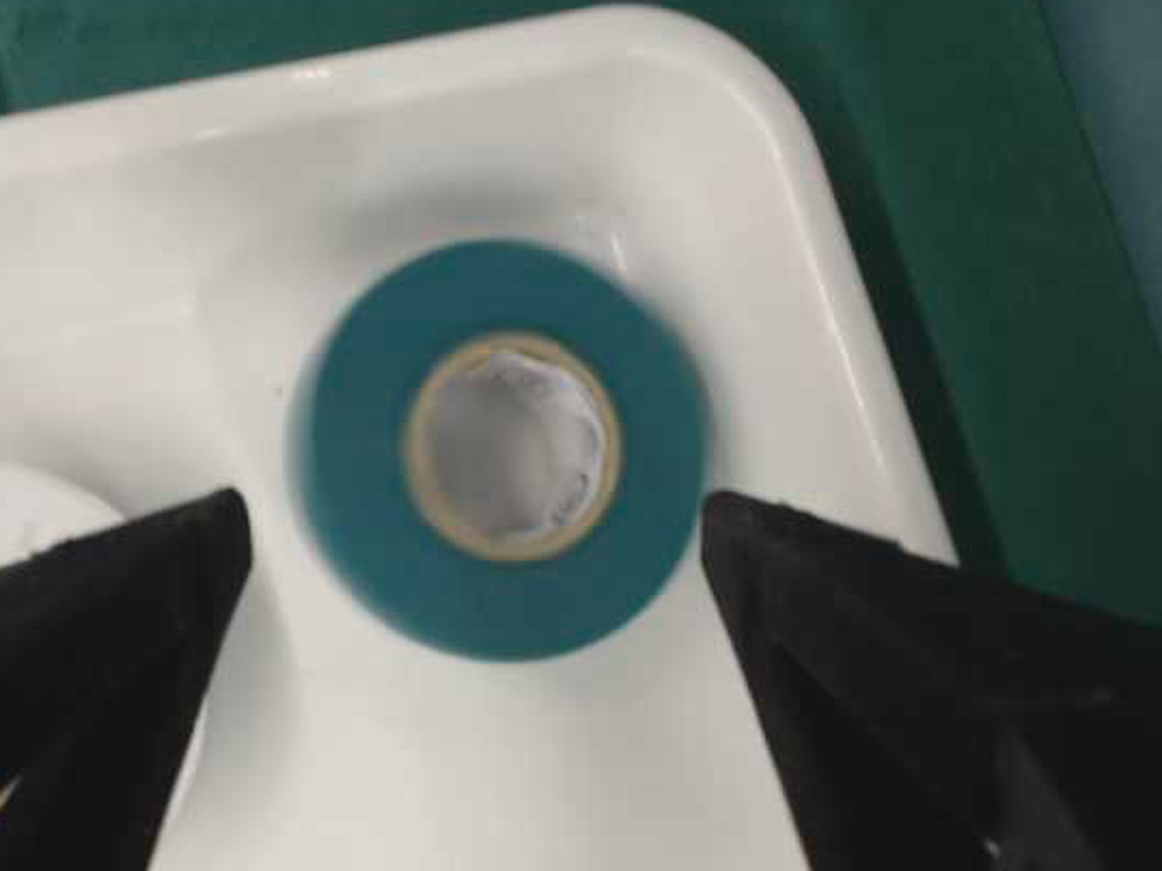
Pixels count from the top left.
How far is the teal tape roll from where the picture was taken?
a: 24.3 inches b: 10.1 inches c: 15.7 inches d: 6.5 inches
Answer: b
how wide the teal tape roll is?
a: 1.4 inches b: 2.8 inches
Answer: b
